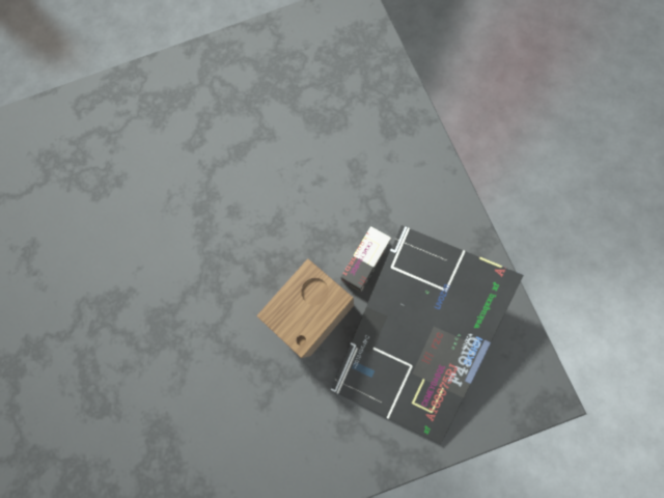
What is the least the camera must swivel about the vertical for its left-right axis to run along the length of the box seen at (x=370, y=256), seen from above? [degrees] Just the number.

59

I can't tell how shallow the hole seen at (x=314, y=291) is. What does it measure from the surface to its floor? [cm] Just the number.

0.4

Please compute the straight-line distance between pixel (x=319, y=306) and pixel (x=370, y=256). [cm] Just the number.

8.7

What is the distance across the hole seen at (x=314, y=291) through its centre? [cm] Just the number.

2.5

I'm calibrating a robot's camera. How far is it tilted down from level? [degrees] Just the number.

76

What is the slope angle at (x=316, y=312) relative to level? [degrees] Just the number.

0

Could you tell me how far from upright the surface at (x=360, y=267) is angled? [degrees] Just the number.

90

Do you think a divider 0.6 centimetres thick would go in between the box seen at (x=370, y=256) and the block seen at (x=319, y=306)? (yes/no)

yes

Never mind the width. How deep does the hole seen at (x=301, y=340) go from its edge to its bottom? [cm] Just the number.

0.5

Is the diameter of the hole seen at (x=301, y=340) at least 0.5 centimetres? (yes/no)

yes

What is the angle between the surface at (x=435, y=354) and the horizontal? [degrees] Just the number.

20

